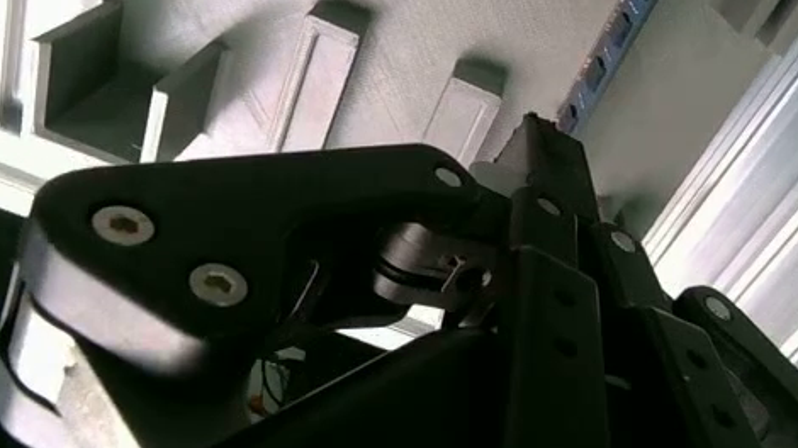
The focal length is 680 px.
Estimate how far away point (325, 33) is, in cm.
20.1
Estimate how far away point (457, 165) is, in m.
0.124
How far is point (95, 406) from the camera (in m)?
0.071
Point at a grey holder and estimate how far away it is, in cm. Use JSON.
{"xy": [106, 107], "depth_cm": 21.2}
